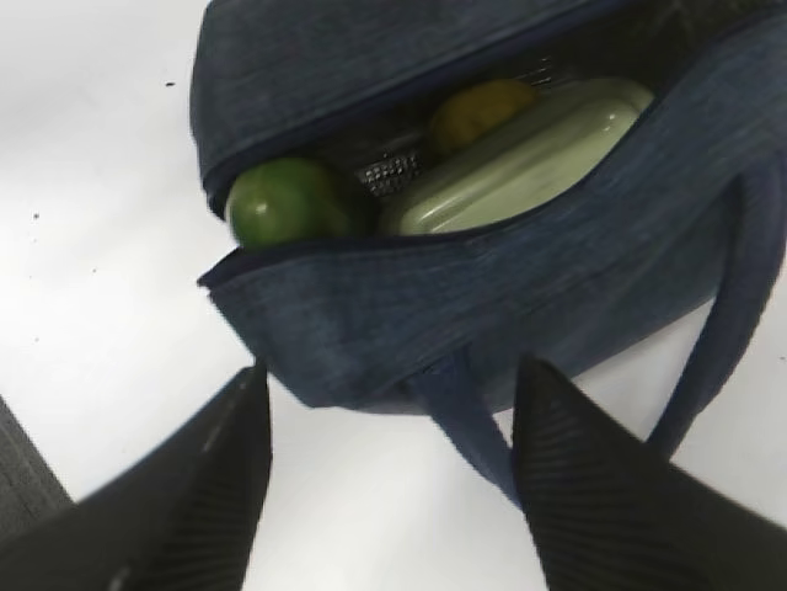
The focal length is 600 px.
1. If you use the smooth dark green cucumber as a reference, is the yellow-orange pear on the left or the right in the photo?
Right
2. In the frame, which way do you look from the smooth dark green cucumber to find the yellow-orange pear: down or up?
Up
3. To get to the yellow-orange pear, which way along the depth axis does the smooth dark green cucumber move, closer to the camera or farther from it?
Farther
